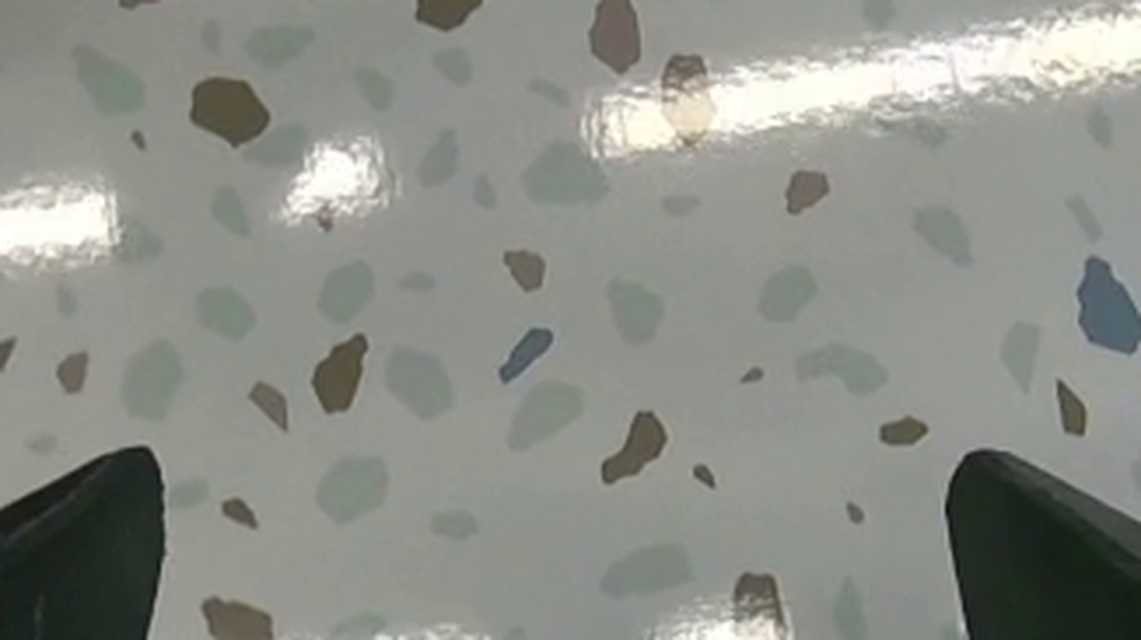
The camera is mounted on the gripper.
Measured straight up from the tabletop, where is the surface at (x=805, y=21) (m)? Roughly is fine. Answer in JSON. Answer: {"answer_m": 0.00}
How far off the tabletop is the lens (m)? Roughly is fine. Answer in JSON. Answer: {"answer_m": 0.31}
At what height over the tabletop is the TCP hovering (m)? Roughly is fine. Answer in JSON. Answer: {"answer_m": 0.17}
